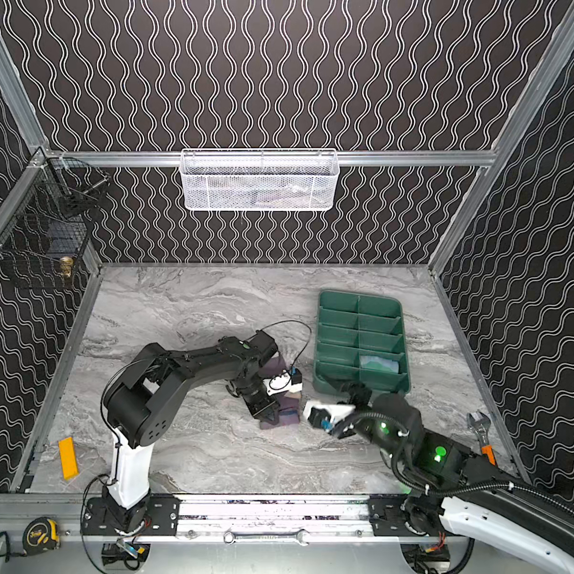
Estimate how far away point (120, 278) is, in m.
1.198
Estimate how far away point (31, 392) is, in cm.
91.9
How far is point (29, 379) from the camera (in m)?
0.917
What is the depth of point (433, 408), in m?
0.914
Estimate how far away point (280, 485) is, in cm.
80.2
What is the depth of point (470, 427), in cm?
87.6
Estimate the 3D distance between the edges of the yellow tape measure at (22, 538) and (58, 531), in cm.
6.8
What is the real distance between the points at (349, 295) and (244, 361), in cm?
50.0
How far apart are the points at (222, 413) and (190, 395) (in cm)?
9.7
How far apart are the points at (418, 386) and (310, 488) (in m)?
0.400
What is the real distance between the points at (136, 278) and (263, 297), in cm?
43.2
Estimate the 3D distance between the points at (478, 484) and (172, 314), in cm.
84.2
